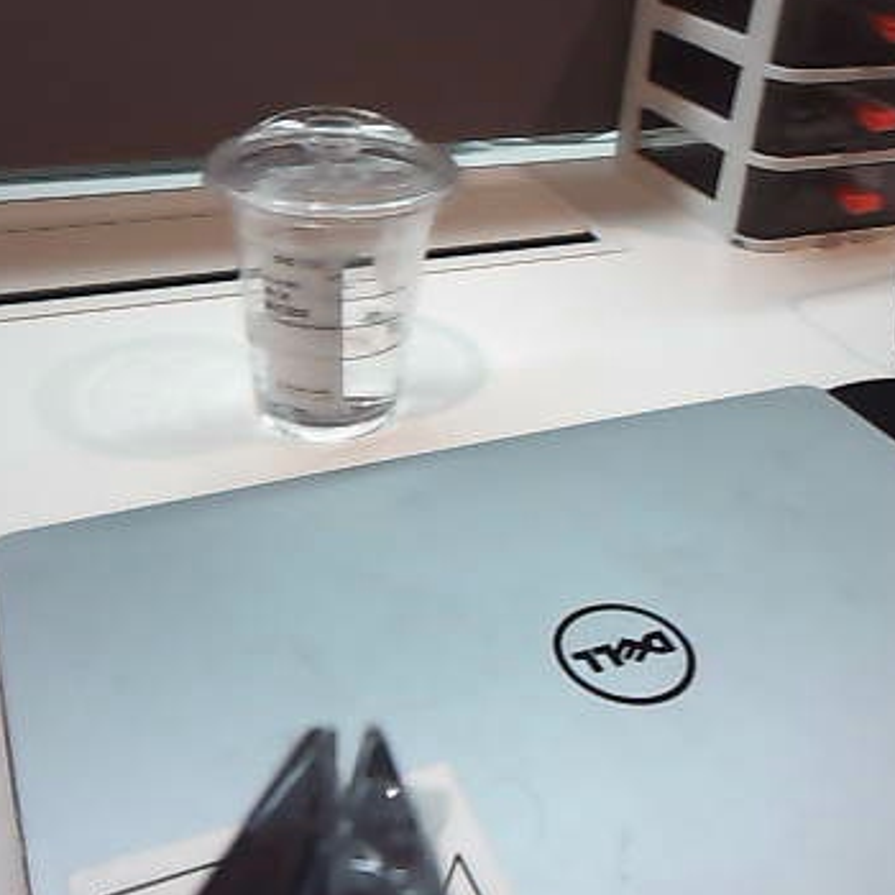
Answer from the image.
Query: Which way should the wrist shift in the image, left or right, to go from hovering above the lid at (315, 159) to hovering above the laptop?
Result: Right.
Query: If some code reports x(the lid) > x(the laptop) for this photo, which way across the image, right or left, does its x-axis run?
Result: Left.
